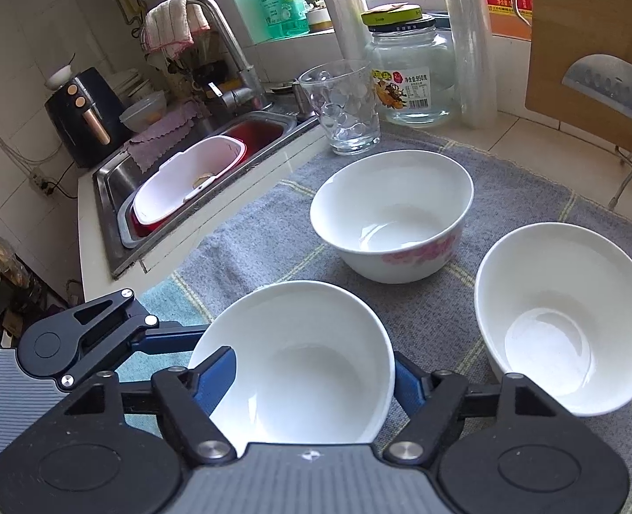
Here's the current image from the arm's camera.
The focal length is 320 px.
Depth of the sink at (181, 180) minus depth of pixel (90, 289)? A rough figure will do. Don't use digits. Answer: twenty centimetres
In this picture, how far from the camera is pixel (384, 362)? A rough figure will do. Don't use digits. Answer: twelve centimetres
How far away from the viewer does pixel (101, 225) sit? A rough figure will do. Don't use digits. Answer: forty-seven centimetres
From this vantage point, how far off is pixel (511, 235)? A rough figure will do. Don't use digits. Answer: fifteen centimetres
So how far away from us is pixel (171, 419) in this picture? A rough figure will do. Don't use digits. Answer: six centimetres
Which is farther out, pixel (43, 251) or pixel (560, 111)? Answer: pixel (43, 251)
